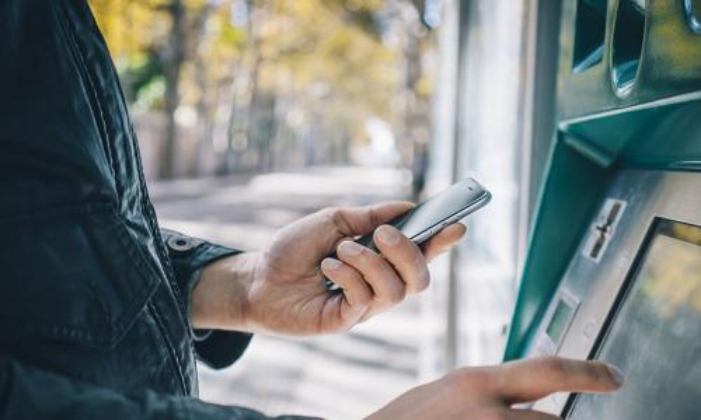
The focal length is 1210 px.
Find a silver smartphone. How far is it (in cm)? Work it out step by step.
Pixel: (433, 214)
Edge pixels: (325, 279), (484, 188)
Size in pixels = √((484 − 325)² + (279 − 188)²) = 183 px
True size ≈ 12.8 cm
Depth = focal length × true size / size in pixels = 1210 × 12.8 / 183 = 84.6 cm
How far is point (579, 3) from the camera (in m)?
0.851
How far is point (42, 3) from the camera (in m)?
0.796
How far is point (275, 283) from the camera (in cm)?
97.5
